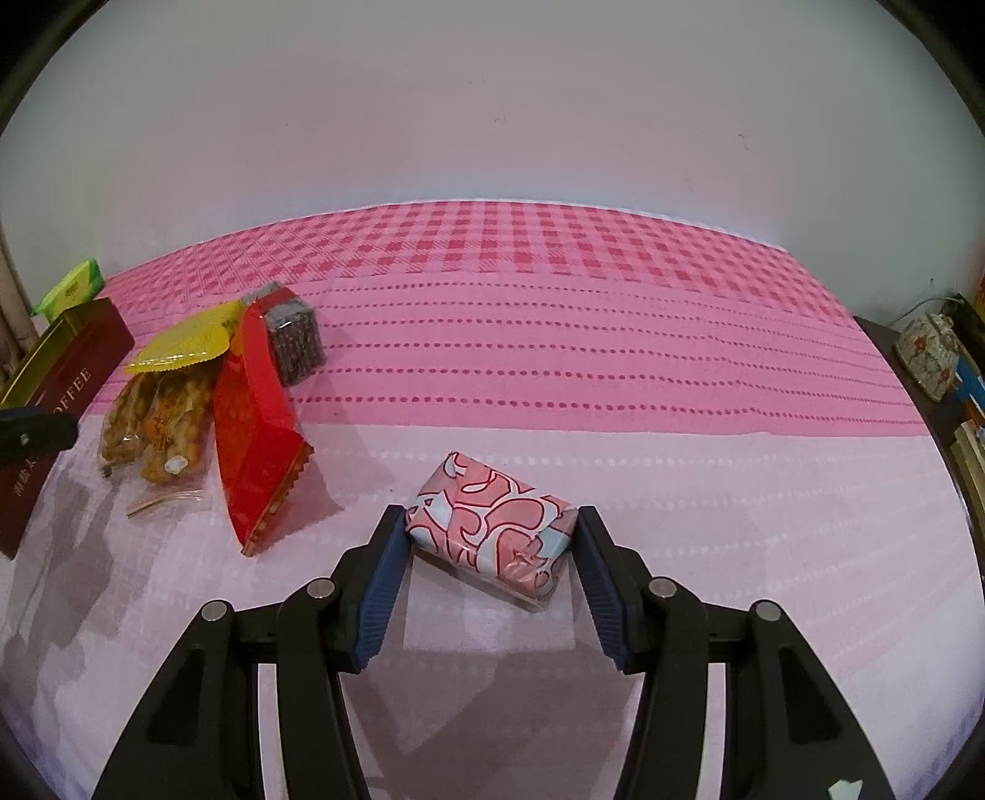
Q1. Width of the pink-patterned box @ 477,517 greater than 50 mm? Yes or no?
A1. No.

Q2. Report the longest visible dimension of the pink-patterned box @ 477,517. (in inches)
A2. Approximately 1.8 in.

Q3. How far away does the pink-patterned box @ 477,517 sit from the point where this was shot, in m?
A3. Approximately 0.106 m.

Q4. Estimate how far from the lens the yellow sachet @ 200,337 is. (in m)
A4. Approximately 0.151 m.

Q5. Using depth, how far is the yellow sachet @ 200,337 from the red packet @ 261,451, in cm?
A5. Approximately 10.2 cm.

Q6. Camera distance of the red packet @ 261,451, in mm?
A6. Approximately 107 mm.

